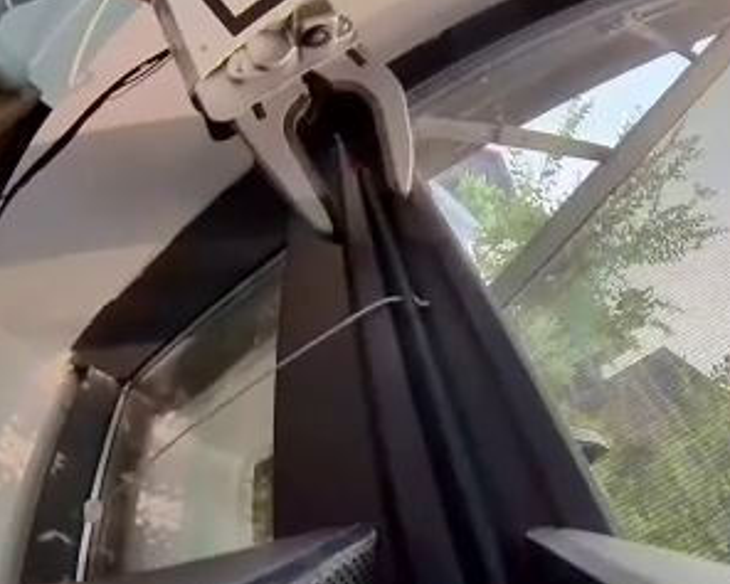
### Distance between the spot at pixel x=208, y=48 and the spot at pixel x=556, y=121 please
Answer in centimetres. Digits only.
48.9

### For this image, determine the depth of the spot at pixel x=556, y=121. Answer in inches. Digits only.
19.4

